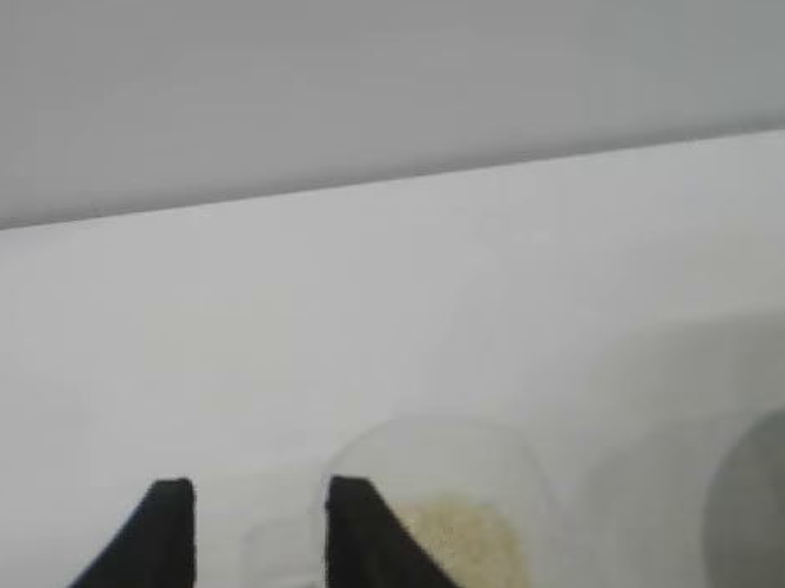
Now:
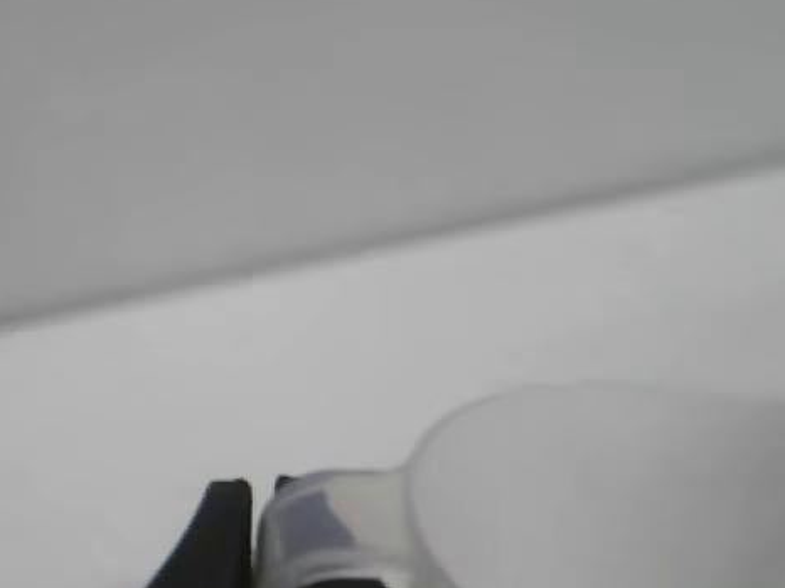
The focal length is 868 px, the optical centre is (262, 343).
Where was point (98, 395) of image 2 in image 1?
[157, 264]
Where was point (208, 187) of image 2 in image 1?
[258, 98]
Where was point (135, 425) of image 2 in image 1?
[186, 290]
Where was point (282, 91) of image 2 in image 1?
[327, 20]
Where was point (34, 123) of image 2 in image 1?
[120, 34]
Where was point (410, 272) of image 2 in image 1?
[423, 185]
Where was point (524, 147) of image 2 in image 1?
[533, 83]
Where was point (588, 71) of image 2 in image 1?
[595, 20]
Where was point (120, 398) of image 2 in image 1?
[174, 268]
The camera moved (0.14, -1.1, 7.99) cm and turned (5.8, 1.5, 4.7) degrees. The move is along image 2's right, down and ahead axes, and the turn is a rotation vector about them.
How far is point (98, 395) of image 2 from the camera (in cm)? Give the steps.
Match in image 1: (157, 264)
Lens distortion: small
Without the rotation = (157, 264) rotated by (-5.8, -1.5, -4.7) degrees = (132, 362)
Parallax in x = 132 - 98 = 34 px
Pixels from centre = 132 - 262 = -130 px
Depth = (focal length · move right - pixels from centre · move ahead) / parallax = (868 · 0.14 - (-130) · 7.99) / 34 = (121.52 - (-1038.7)) / 34 = 1160.22 / 34 = 34.1 cm
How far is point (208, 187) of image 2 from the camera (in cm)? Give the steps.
Match in image 1: (258, 98)
Lens distortion: small
Without the rotation = (258, 98) rotated by (-5.8, -1.5, -4.7) degrees = (220, 192)
Parallax in x = 220 - 208 = 12 px
Pixels from centre = 220 - 262 = -42 px
Depth = (focal length · move right - pixels from centre · move ahead) / parallax = (868 · 0.14 - (-42) · 7.99) / 12 = (121.52 - (-335.58)) / 12 = 457.1 / 12 = 38.1 cm
